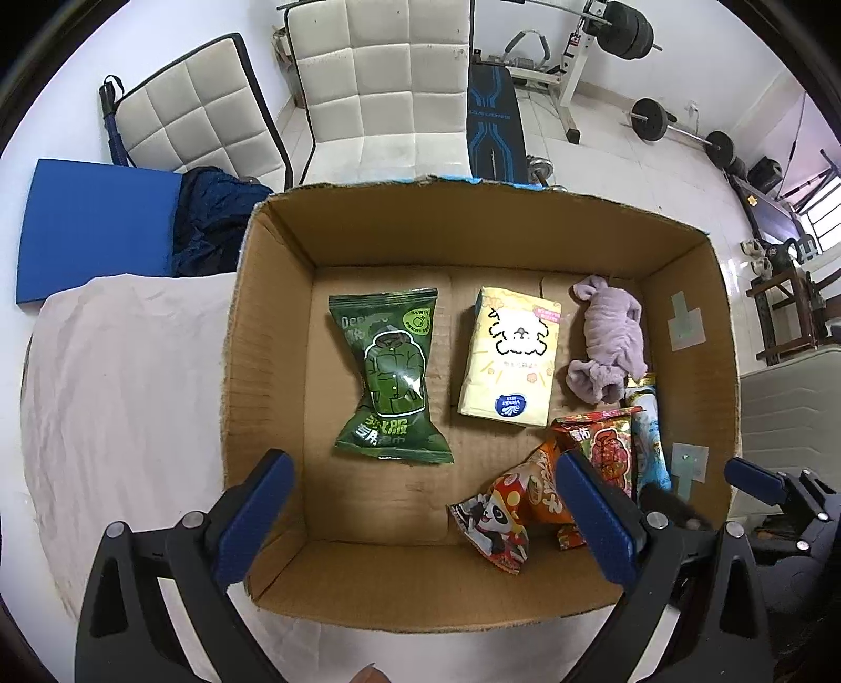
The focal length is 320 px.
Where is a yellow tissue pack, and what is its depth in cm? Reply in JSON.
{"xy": [506, 385], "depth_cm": 20.7}
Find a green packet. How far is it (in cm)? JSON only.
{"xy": [387, 330], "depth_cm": 21.7}
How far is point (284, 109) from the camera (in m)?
1.196
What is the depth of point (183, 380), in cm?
25.1
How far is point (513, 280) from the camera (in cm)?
26.1
